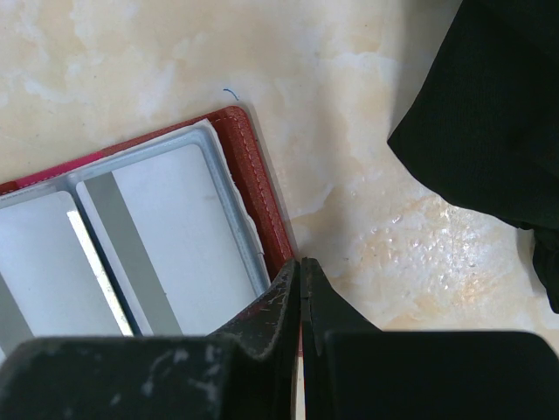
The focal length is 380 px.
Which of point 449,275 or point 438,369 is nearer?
point 438,369

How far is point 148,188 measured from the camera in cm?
14.8

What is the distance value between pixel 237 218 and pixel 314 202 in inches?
1.19

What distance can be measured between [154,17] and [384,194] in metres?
0.107

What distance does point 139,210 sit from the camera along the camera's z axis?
151 millimetres

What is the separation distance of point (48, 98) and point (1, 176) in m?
0.041

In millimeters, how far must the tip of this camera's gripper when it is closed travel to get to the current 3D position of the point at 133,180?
72

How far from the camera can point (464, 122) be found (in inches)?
4.22

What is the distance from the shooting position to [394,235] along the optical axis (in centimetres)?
14.4

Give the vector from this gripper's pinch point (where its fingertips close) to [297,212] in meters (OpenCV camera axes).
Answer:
(-0.002, -0.021, 0.000)

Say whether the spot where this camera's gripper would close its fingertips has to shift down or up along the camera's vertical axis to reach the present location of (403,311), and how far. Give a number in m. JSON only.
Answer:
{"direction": "down", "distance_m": 0.020}

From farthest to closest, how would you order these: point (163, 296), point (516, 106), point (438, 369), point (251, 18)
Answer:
point (163, 296) → point (251, 18) → point (516, 106) → point (438, 369)

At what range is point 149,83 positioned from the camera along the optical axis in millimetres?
147

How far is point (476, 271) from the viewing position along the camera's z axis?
0.141 metres

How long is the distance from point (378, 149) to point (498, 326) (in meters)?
0.087

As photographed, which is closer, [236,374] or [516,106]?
[236,374]

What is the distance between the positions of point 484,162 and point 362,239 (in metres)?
0.053

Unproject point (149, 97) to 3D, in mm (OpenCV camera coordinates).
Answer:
(-49, -43, 149)

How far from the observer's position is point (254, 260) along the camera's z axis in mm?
148

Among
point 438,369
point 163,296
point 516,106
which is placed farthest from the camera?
point 163,296

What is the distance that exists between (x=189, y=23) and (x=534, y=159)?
0.405 ft

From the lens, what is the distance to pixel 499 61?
0.090 m

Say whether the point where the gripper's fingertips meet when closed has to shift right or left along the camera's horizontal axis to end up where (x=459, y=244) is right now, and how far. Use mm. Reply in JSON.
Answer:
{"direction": "right", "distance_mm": 60}

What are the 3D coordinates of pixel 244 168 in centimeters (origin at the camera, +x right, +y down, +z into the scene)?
(-1.3, -1.6, 14.4)

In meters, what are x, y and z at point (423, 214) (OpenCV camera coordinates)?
(0.055, 0.002, 0.140)

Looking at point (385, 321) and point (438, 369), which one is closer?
point (438, 369)

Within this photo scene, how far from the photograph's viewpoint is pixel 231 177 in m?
0.145
